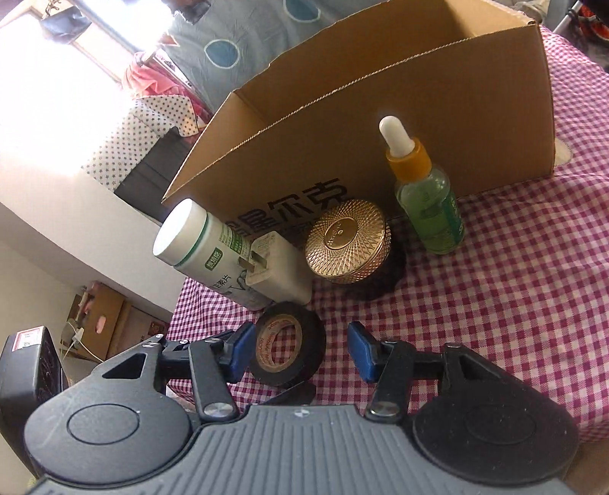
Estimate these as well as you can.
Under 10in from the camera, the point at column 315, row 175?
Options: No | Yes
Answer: Yes
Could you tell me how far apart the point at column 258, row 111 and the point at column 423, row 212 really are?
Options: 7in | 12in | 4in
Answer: 12in
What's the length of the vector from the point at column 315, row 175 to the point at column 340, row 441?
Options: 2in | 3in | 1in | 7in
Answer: 7in
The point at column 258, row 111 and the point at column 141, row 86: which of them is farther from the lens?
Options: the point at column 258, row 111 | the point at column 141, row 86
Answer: the point at column 141, row 86
